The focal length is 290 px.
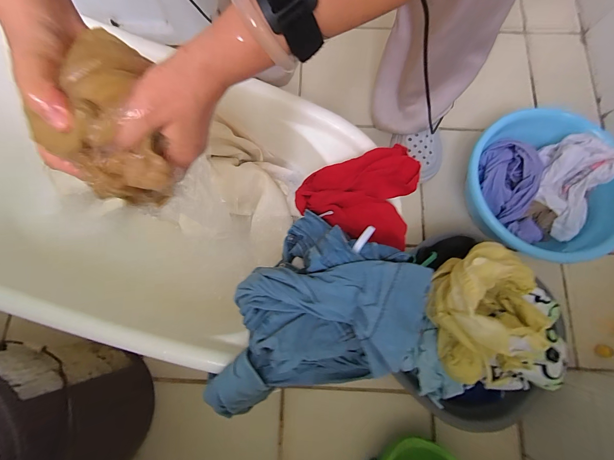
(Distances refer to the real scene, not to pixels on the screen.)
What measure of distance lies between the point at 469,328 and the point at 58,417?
54.3cm

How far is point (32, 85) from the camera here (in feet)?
0.627

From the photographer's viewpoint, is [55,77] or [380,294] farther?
[380,294]

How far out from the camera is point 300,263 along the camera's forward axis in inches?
16.18

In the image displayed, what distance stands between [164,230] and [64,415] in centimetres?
32.4

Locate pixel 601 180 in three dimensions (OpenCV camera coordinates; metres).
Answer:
(0.569, -0.095, 0.554)

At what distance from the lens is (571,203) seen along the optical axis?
0.570 metres

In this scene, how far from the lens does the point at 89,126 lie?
0.200 metres

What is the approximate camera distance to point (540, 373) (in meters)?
0.448

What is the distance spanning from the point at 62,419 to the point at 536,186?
2.844 ft

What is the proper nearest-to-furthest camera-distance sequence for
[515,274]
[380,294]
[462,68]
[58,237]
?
1. [380,294]
2. [515,274]
3. [462,68]
4. [58,237]

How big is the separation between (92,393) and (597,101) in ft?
3.984

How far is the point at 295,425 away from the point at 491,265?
47.8 cm

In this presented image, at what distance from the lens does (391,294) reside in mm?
302

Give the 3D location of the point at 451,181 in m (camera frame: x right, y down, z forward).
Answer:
(0.354, -0.119, 0.702)

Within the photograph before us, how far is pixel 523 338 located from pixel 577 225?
35.5cm

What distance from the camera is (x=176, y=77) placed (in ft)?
0.683

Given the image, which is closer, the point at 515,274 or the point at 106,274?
the point at 515,274

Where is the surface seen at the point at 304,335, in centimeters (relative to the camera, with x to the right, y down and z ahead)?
(-0.3, 12.1, 32.7)

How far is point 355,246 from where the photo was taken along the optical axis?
1.109ft

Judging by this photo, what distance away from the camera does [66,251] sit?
582 millimetres

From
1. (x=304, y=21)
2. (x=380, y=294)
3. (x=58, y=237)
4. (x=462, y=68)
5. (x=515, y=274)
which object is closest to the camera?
(x=304, y=21)

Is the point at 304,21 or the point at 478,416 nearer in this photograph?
the point at 304,21
